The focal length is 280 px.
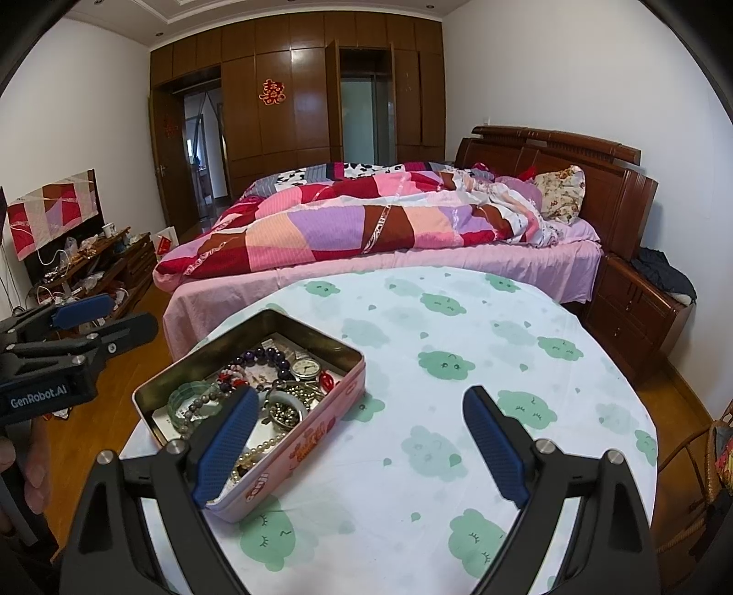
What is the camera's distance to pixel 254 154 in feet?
8.628

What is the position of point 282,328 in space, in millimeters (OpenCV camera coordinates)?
(-92, 20, 334)

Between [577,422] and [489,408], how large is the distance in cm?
22.7

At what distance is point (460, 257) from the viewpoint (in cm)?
91.6

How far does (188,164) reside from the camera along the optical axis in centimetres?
300.5

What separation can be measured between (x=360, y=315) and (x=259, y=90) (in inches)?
126.34

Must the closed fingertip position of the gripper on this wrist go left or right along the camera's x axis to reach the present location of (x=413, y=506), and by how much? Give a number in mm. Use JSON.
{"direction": "right", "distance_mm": 42}

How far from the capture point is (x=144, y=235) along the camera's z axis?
5.606ft

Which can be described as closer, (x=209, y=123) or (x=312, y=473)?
(x=312, y=473)

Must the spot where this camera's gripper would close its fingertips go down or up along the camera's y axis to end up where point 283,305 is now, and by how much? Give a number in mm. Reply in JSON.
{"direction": "up", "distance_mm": 47}

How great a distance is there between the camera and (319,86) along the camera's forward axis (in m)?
2.334

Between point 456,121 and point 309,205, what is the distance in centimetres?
270.5

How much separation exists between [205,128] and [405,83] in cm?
302.3

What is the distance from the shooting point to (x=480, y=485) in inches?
7.20

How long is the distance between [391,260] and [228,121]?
286.5cm

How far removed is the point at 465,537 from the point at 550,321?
0.318m

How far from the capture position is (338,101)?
2265 millimetres

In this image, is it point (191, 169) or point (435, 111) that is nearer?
point (435, 111)

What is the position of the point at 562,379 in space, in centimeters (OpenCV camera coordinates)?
(23.9, 7.8, 25.6)

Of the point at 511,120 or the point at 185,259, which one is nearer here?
the point at 185,259

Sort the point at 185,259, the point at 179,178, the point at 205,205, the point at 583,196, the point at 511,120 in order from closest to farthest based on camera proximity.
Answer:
the point at 185,259 → the point at 583,196 → the point at 511,120 → the point at 179,178 → the point at 205,205

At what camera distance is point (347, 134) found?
3309 millimetres

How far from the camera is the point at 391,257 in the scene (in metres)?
0.901

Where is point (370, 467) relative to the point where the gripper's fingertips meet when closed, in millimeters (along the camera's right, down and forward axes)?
(10, 93, 79)

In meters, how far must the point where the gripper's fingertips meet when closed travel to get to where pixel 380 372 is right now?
0.175

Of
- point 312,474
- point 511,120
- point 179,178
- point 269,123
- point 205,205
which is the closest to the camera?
point 312,474

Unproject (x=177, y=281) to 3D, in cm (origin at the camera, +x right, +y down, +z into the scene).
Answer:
(-61.9, -10.7, 81.7)
